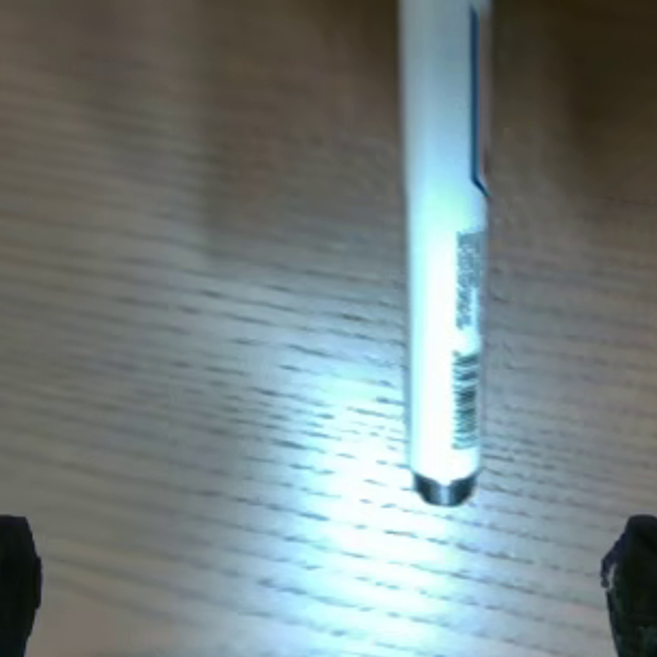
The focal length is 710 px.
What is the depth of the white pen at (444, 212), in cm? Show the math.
Real size ≈ 1.4 cm
Edges: (407, 212), (487, 212)
Size in the image = 487 − 407 = 80 px
Depth = focal length × real size / size in the image = 710 × 1.4 / 80 = 12.4 cm
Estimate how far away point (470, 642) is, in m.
0.176
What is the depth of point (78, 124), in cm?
13.8
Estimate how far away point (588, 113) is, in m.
0.128
